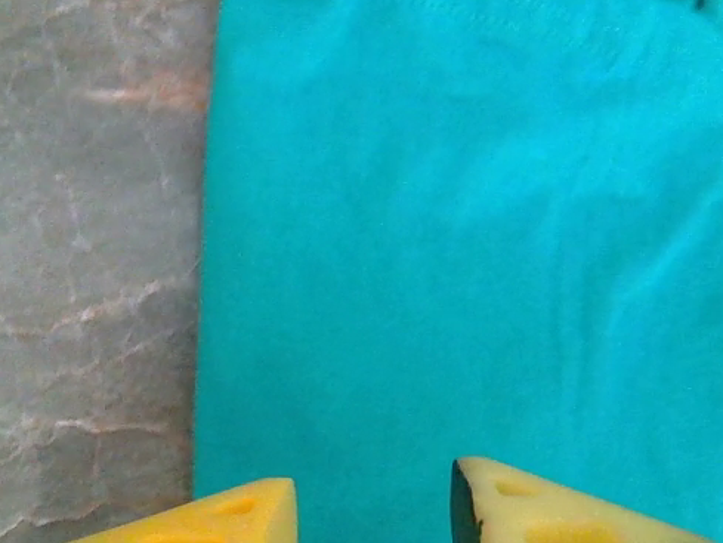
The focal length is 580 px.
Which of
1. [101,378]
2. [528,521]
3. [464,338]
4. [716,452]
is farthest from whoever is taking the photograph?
[716,452]

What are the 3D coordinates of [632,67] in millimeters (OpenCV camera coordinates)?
(89, -67, 189)

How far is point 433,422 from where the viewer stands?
0.517 ft

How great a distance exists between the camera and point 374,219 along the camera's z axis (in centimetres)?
15.7

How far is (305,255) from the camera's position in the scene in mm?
151

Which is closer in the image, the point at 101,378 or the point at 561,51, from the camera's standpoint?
the point at 101,378

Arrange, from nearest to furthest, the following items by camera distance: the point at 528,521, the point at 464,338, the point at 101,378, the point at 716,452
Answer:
the point at 528,521
the point at 101,378
the point at 464,338
the point at 716,452

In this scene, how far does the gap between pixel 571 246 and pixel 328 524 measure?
10.6 cm

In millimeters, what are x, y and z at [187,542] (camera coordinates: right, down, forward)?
(-22, 33, 71)

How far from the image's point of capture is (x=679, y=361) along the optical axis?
7.34 inches

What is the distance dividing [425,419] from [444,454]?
0.01 metres

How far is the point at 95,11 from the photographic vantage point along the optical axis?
0.471ft

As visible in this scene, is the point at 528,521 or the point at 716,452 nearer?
the point at 528,521

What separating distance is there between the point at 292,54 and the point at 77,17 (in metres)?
0.05

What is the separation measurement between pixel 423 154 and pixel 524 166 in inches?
1.26

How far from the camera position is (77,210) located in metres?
0.14

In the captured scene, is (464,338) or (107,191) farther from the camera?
(464,338)

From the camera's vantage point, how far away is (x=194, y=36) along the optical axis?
151mm

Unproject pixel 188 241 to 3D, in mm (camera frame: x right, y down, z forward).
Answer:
(-43, -7, 145)

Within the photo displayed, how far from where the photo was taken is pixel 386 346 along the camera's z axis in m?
0.16

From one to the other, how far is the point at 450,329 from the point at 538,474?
0.165ft

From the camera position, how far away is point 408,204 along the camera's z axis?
0.527 feet

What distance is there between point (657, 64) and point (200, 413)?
0.18m
